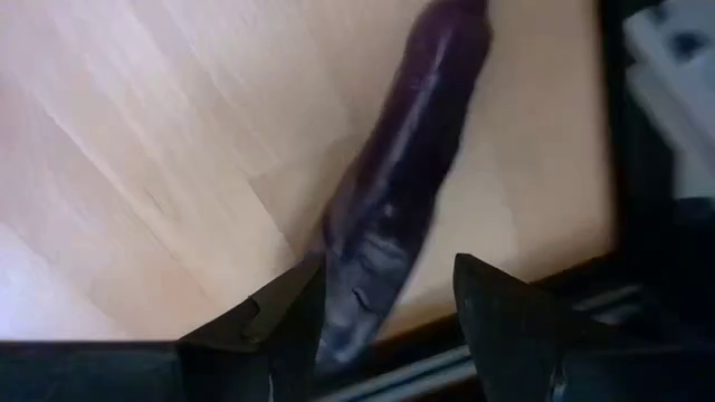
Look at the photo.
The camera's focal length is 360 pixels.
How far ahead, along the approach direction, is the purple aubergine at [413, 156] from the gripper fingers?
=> ~2.0 cm
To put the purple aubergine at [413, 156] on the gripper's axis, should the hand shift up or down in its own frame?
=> Up
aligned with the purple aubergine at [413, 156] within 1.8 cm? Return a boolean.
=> False
